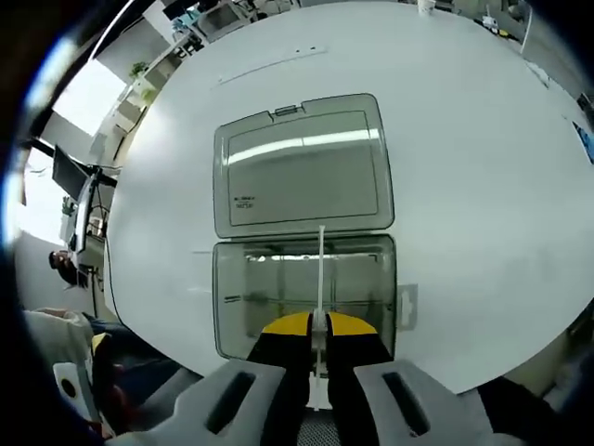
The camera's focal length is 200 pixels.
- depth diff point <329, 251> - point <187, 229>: -6.0 cm.
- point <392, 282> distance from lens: 12.9 cm.
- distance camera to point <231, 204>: 18.1 cm.
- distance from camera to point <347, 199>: 15.6 cm.
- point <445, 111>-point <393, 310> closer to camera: Point <393, 310>.
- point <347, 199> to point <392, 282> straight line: 7.4 cm.
